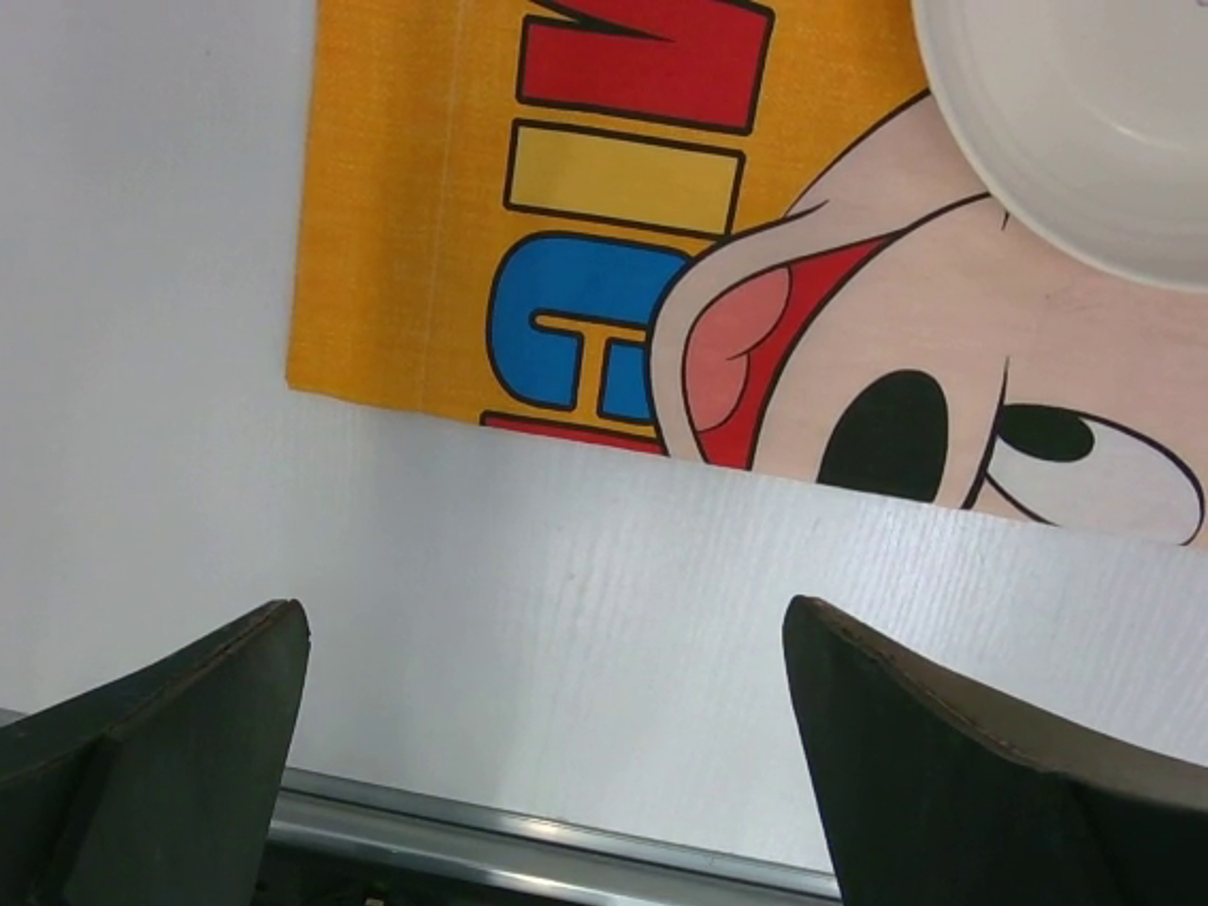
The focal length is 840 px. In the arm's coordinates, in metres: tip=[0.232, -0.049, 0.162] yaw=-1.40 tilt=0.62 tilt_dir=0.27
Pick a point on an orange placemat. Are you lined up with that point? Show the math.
Orange placemat: pixel (401, 214)
Spot straight below the gripper: (577, 459)
Error right in the image: about -0.058 m
Error up in the image: about 0.083 m
Image right, in the arm's axes = (cos(yaw), sin(yaw)) = (cos(-1.40), sin(-1.40)) = (0.170, -0.985)
Image up, in the arm's axes = (-sin(yaw), cos(yaw)) = (0.985, 0.170)
Move = error right * image right + error up * image up = -0.058 * (0.170, -0.985) + 0.083 * (0.985, 0.170) = (0.072, 0.071) m
Target = tip + move = (0.232, -0.049) + (0.072, 0.071) = (0.304, 0.022) m
Length of the move = sqrt(0.072^2 + 0.071^2) = 0.101 m
Lined up (within 0.02 m)? 0.101 >= 0.02, so no
